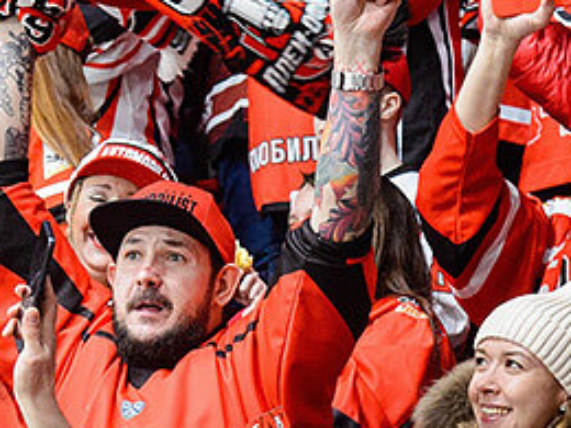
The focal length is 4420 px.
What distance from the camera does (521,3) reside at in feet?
32.9

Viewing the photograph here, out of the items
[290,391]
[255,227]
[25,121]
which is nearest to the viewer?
[290,391]

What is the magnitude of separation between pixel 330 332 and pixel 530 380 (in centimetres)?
46

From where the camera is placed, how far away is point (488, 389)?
350 inches

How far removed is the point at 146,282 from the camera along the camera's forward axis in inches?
374

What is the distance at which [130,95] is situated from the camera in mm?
13137

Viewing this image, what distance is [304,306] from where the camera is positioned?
861 centimetres

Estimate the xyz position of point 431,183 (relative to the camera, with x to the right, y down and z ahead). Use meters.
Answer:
(0.35, -0.07, 10.61)

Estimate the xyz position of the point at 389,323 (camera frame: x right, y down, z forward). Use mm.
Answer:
(239, 252, 10169)

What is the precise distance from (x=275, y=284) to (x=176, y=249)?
0.94 metres

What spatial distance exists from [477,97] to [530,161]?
270cm

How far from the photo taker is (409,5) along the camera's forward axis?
40.6 feet

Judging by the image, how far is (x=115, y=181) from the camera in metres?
10.9

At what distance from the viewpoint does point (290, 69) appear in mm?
10402

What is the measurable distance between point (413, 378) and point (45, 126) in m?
2.71

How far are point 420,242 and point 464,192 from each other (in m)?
0.20

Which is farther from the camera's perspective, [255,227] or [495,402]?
[255,227]

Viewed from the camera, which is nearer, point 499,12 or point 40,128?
point 499,12

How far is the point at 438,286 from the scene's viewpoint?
1134 centimetres

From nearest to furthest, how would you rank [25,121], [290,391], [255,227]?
[290,391]
[25,121]
[255,227]

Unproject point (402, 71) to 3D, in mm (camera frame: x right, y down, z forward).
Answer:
(329, -400, 12441)

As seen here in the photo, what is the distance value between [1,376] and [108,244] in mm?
671
